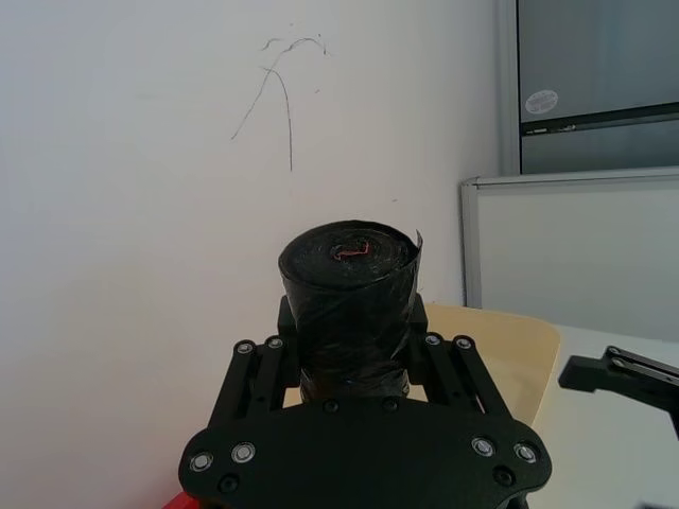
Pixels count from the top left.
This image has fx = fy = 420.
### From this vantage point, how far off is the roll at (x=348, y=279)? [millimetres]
144 millimetres.

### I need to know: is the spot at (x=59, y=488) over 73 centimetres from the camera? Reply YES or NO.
NO.

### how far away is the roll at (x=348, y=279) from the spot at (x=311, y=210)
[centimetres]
34 centimetres.

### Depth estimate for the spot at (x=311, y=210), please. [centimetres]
48 centimetres.

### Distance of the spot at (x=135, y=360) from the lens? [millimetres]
333 millimetres.

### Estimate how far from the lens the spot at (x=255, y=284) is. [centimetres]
43 centimetres.

